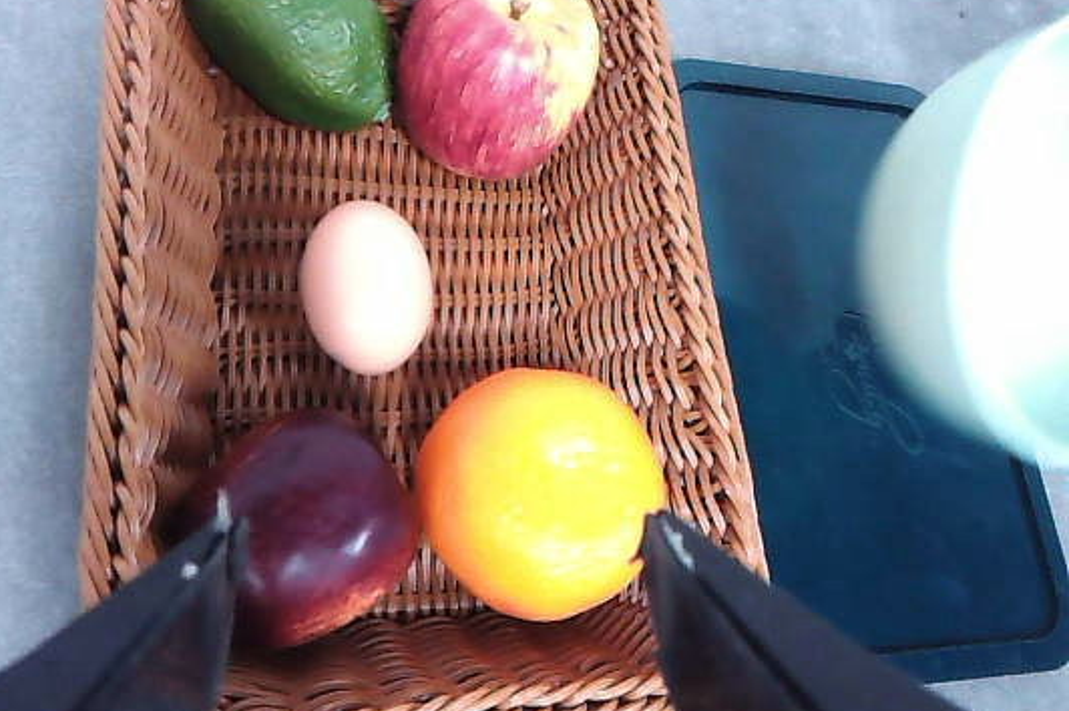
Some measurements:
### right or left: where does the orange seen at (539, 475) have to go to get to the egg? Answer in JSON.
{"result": "left"}

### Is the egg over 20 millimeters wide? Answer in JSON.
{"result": true}

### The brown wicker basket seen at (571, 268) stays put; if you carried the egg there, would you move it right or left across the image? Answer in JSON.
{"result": "right"}

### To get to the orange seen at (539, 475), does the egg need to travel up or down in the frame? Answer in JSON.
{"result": "down"}

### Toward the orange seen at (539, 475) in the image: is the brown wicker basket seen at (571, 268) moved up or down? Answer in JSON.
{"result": "down"}

